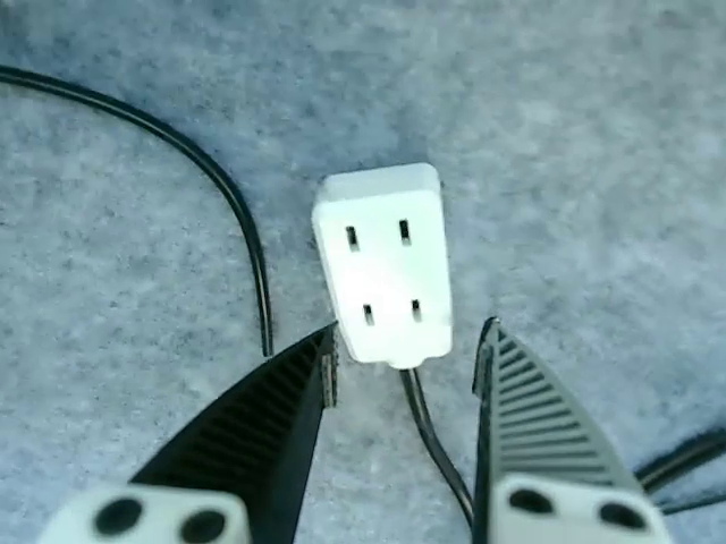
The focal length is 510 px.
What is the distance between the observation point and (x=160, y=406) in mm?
173

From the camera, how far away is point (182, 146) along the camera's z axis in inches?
4.87

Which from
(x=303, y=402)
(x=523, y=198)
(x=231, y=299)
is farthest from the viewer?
(x=231, y=299)

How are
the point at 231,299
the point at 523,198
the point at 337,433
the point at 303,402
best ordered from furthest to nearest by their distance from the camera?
the point at 337,433 > the point at 231,299 > the point at 523,198 > the point at 303,402

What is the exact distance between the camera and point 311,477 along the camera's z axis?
0.610 feet

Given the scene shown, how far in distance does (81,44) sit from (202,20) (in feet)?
0.10

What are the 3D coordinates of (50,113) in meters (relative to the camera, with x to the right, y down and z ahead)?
(-0.076, -0.039, 0.125)

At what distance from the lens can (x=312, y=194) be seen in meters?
0.13

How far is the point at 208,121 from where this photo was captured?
0.12 metres

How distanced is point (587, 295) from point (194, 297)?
0.11 metres

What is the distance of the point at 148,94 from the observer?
4.74 inches

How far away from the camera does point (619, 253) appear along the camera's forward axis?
132mm

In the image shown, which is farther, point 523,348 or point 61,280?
point 61,280

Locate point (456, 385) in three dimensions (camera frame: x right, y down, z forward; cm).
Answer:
(2.9, 3.5, 15.9)

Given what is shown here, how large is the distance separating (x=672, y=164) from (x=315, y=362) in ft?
0.31

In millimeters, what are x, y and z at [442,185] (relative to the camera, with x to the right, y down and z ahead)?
(20, -22, 126)

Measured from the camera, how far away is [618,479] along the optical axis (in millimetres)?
80

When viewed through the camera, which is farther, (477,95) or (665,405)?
(665,405)

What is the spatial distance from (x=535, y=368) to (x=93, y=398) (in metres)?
0.14

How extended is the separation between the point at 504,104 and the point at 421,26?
2.5 centimetres

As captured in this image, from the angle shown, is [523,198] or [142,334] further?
[142,334]

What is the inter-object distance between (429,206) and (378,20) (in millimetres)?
43

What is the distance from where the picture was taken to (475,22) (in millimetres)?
108
